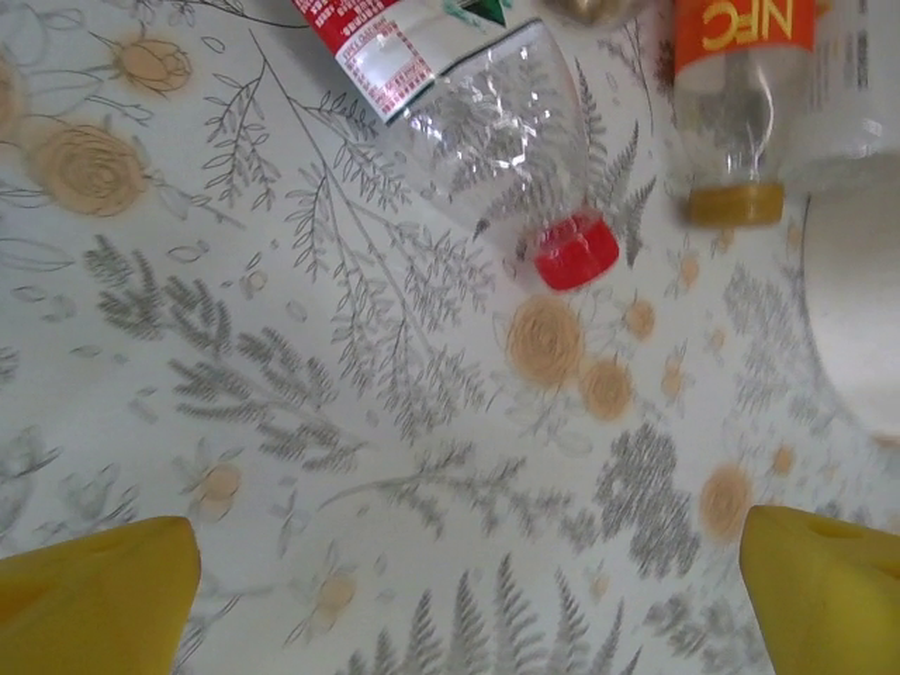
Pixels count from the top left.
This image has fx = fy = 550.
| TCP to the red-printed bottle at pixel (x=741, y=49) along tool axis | 7.7 inches |
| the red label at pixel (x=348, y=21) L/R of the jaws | left |
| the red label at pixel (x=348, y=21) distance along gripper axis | 4.6 inches |
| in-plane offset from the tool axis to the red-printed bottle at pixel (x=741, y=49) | right 4.8 inches, up 3.2 inches |
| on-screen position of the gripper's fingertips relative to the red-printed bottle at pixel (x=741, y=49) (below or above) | below |
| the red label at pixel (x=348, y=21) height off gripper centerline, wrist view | up 3.4 inches |
